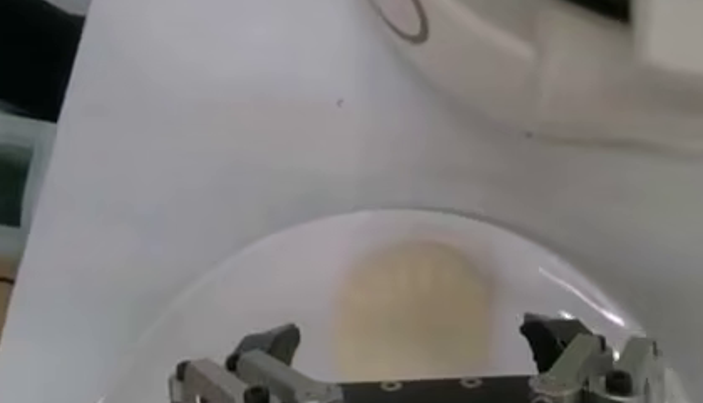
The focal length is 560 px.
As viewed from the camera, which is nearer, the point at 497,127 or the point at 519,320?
the point at 519,320

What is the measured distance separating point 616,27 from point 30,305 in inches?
12.35

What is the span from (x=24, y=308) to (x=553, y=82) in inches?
11.55

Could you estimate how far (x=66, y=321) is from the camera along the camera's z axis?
0.308m

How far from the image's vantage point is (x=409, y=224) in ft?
0.943

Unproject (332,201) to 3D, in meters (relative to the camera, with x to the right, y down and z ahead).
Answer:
(-0.010, 0.000, 0.313)

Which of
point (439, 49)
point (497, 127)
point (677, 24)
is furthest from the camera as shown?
point (497, 127)

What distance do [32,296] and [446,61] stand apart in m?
0.254

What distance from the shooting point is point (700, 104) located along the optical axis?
0.574 feet

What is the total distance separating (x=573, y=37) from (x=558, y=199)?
0.150 meters

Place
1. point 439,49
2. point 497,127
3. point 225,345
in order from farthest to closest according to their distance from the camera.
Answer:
1. point 497,127
2. point 225,345
3. point 439,49

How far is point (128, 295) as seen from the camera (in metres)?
0.309

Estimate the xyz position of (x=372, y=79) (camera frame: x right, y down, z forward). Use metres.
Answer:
(0.013, -0.072, 0.326)

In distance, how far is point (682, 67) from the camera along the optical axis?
0.398ft

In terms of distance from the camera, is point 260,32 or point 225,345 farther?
point 260,32

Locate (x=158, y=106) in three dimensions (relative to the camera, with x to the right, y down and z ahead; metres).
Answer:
(-0.112, -0.055, 0.328)

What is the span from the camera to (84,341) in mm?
306

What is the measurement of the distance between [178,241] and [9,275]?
0.953m

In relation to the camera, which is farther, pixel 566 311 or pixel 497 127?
pixel 497 127

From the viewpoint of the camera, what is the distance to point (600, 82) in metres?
0.175

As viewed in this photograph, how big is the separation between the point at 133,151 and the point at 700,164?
0.326m

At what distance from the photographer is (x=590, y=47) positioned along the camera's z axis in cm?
17.3

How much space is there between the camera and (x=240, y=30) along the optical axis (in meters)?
0.335
